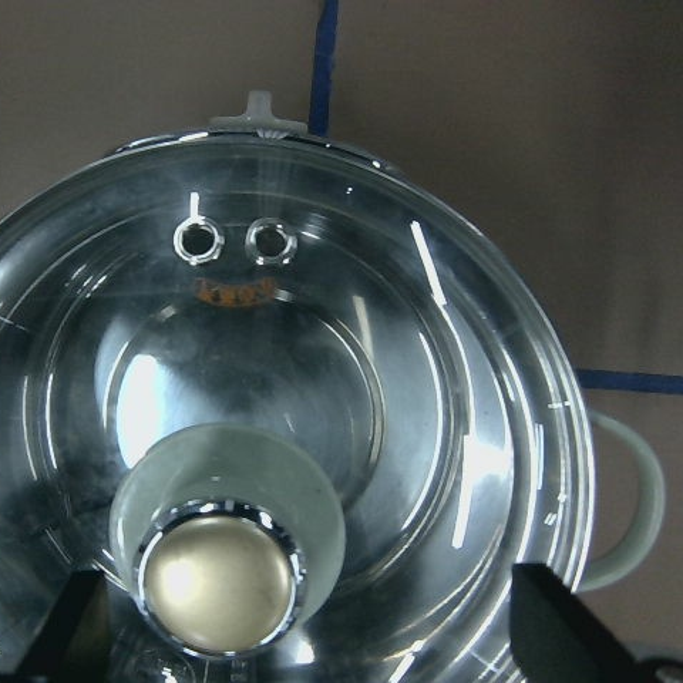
(1) How far is the lid seen at <266, 283> from the end of the gripper fingers?
[A] 16 centimetres
[B] 8 centimetres
Solution: A
